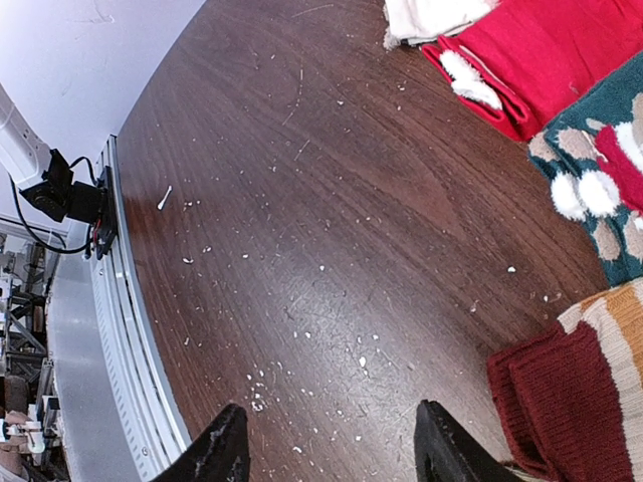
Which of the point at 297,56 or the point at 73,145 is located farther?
the point at 73,145

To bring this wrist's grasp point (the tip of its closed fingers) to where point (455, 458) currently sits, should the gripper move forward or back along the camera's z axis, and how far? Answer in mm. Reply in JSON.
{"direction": "back", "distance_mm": 31}

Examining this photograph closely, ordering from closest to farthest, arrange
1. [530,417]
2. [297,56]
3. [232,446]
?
1. [232,446]
2. [530,417]
3. [297,56]

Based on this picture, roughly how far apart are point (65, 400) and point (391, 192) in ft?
2.41

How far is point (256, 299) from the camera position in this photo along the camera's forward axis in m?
0.23

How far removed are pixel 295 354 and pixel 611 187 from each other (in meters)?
0.19

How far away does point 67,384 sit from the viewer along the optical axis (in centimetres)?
49.7

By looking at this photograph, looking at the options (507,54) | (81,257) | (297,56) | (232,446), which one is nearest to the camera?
(232,446)

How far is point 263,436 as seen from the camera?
20.1 centimetres

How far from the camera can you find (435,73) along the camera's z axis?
0.19 meters

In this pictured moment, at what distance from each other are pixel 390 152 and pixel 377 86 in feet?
0.18

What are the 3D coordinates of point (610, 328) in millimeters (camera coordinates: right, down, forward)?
(115, 36, 101)

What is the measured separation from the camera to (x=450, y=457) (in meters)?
0.06

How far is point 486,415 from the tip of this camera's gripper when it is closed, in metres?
0.09

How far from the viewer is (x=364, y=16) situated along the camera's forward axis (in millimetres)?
238

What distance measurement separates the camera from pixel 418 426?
0.09 m

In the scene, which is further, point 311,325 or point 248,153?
point 248,153

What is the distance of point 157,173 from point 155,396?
263 mm

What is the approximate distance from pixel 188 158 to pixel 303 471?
0.32m

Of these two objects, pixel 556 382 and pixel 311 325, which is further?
pixel 311 325

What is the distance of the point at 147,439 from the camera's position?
0.28m

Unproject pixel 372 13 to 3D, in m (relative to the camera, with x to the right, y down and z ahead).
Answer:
(0.037, -0.181, 0.233)

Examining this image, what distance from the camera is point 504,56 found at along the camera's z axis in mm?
150

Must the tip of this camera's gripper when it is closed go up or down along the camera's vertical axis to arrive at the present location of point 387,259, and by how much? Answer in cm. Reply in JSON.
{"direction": "up", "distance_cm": 4.3}

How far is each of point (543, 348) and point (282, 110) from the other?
245 millimetres

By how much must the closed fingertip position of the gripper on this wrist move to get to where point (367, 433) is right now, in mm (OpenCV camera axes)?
(20, 50, 71)

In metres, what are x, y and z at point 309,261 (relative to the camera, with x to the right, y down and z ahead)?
(-0.010, 0.014, 0.212)
